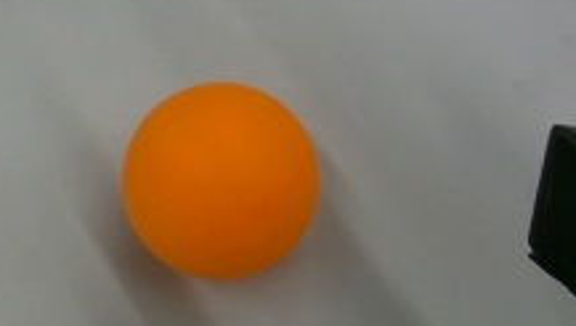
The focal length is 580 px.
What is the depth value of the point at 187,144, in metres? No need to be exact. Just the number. 0.10
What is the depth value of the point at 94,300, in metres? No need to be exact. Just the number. 0.12
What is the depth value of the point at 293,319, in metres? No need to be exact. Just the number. 0.13
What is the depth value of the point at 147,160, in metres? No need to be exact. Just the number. 0.11
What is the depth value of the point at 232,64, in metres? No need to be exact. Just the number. 0.15
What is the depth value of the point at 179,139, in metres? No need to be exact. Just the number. 0.11
